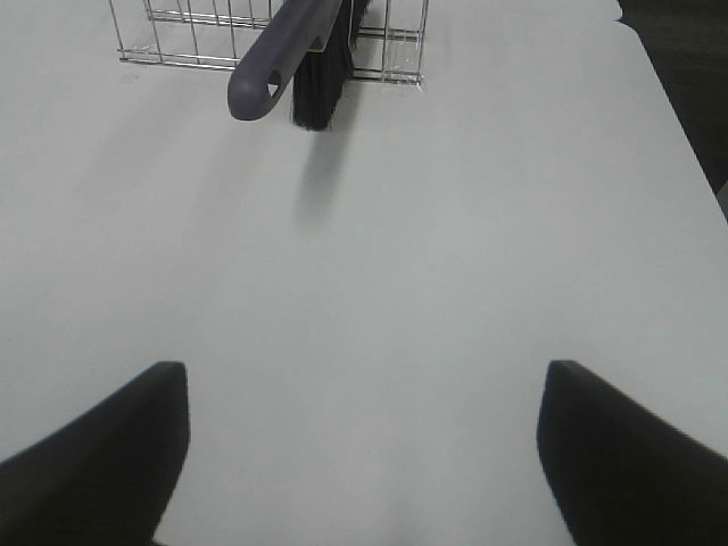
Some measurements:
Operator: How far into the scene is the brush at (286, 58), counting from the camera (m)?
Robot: 0.407 metres
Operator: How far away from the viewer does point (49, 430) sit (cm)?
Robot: 34.2 centimetres
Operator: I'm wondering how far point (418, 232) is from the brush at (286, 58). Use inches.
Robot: 6.5 inches
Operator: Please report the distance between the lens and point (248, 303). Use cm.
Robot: 40.5 centimetres
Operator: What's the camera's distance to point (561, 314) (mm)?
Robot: 417 millimetres
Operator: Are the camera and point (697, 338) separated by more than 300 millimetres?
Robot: Yes
